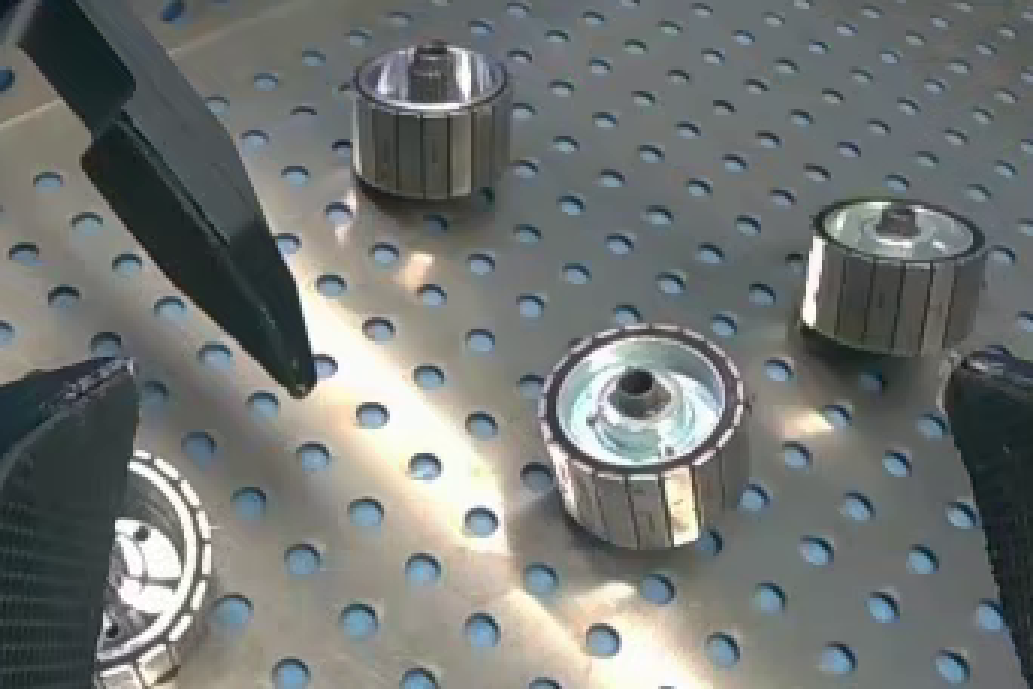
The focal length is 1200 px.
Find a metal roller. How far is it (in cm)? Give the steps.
Location: (433, 101)
Endpoints: (431, 40), (431, 200)
Span in the image = 200 - 40 = 160 px
Actual span ≈ 3.8 cm
Distance = focal length × actual span / span in the image = 1200 × 3.8 / 160 = 28.5 cm
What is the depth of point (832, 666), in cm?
22.7
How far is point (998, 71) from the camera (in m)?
0.359
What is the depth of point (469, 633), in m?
0.222
